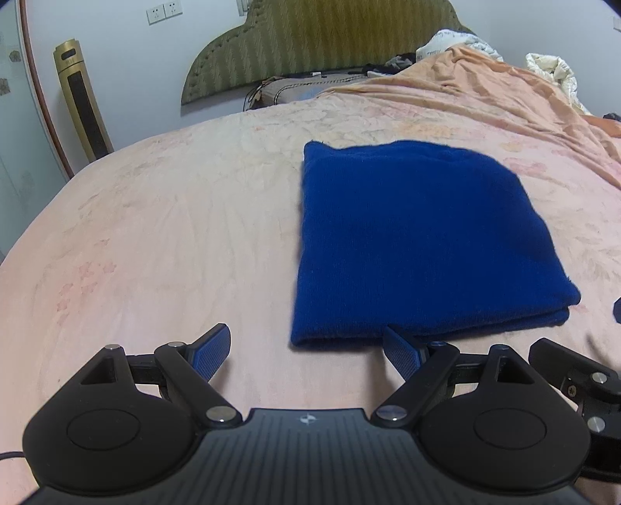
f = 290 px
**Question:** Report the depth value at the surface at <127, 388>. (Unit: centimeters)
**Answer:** 6.3 centimeters.

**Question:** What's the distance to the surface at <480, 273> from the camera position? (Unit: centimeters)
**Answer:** 17.6 centimeters.

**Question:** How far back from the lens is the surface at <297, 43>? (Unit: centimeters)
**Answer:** 117.1 centimeters.

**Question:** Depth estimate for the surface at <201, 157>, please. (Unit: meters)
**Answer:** 0.453 meters.

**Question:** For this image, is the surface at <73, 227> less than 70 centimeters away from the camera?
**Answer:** Yes.

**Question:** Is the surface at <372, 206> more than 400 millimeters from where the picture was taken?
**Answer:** No.

